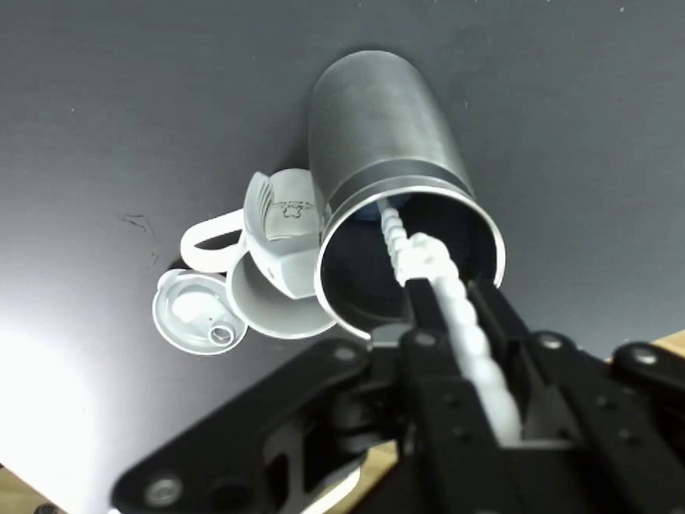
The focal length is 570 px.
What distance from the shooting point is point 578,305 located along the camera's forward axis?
563 millimetres

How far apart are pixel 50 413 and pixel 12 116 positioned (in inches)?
12.83

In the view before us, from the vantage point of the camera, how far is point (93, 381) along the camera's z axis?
588mm

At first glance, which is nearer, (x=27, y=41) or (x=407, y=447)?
(x=407, y=447)

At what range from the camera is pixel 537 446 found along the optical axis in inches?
3.80

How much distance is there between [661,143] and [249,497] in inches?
19.65

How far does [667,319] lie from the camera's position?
1.890 feet

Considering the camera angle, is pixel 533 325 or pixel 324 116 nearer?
pixel 324 116

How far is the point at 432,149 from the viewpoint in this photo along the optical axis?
0.281 m

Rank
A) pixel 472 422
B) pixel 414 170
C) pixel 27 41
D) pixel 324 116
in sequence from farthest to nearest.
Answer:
pixel 27 41
pixel 324 116
pixel 414 170
pixel 472 422

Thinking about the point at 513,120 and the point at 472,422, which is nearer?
the point at 472,422

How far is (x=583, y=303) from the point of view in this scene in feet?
1.840

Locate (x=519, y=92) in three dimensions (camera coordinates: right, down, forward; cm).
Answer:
(14.0, -13.0, 44.7)

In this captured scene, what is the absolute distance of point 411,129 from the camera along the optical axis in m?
0.295

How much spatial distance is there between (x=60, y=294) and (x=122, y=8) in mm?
266

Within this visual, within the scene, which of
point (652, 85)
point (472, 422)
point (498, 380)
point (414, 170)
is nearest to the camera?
point (472, 422)

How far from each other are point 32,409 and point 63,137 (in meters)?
0.316

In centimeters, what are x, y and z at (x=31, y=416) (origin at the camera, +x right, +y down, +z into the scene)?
(-33.0, 17.0, 61.1)

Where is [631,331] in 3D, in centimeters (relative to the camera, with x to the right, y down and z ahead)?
(29.9, 7.7, 58.3)

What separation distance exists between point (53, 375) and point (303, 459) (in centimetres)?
55.8

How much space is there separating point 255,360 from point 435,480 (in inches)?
20.50

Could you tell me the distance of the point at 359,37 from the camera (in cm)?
42.1

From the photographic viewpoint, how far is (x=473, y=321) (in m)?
0.153
